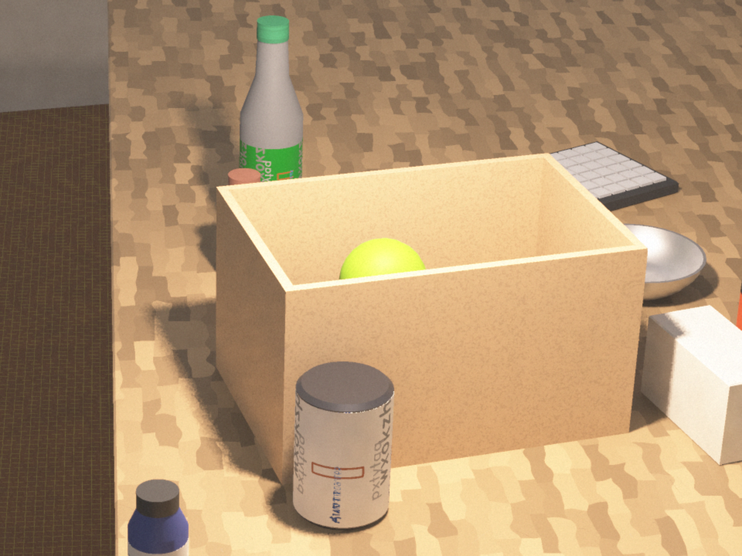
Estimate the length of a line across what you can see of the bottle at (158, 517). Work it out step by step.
Real size ≈ 3.7 cm
Edges: (131, 517), (185, 517)
Apparent size = 185 - 131 = 54 px
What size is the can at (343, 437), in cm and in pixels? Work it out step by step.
Real size ≈ 12.7 cm
Edges: (341, 530), (345, 361)
Apparent size = √((345 - 341)² + (530 - 361)²) = 169 px
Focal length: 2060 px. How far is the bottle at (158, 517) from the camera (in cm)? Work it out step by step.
Distance from the camera = focal length · real size / apparent size = 2060 · 3.7 / 54 = 141.1 cm
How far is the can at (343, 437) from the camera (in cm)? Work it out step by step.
Distance from the camera = focal length · real size / apparent size = 2060 · 12.7 / 169 = 154.8 cm
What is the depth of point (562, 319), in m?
1.64
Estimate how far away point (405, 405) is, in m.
1.62
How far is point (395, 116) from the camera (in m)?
2.33
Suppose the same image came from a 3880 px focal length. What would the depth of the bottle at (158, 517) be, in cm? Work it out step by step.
Distance from the camera = focal length · real size / apparent size = 3880 · 3.7 / 54 = 265.9 cm
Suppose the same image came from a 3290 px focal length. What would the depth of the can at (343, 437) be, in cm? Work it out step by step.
Distance from the camera = focal length · real size / apparent size = 3290 · 12.7 / 169 = 247.2 cm
